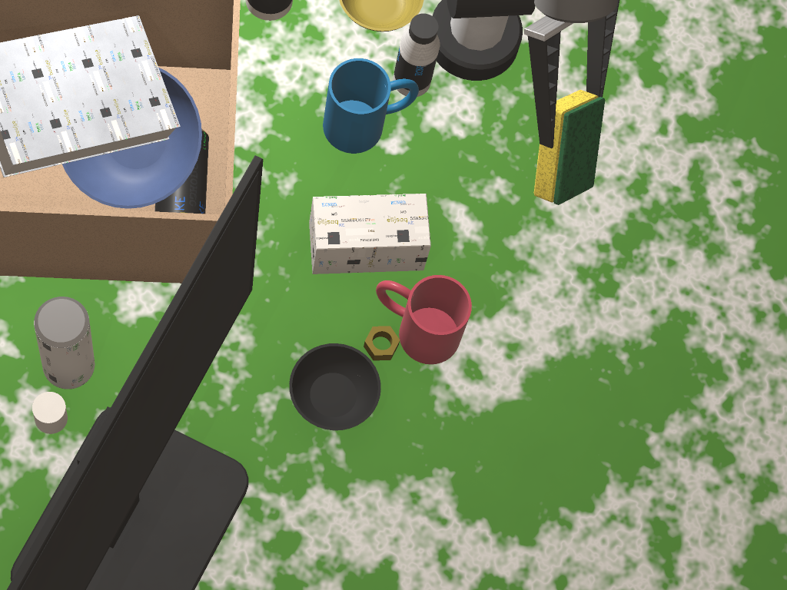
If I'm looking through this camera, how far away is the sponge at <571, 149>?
5.8 feet.
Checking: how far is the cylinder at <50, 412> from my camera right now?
6.6 feet.
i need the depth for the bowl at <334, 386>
6.8 feet.
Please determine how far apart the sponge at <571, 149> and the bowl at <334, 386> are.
1.4 feet.
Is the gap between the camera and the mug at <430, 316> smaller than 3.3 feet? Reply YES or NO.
NO.
